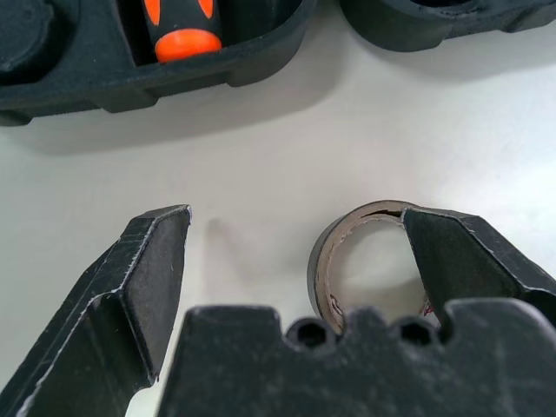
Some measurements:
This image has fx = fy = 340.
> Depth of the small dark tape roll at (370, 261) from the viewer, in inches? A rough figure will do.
Maybe 5 inches.
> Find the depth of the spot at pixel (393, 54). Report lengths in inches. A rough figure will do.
Somewhere near 5 inches.
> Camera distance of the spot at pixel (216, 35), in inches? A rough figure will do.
It's about 4 inches away.
